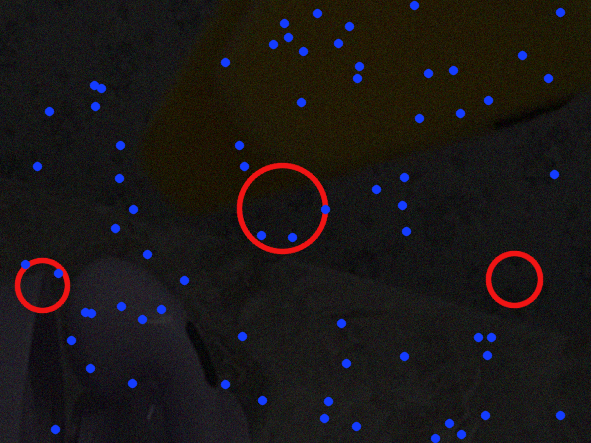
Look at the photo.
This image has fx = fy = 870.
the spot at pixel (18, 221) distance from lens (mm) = 661
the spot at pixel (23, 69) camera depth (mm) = 768
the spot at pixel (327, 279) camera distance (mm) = 652
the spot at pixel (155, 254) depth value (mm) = 645
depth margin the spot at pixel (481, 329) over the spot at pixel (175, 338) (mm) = 532
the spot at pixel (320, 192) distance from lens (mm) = 706
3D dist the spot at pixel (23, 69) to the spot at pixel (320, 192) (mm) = 295
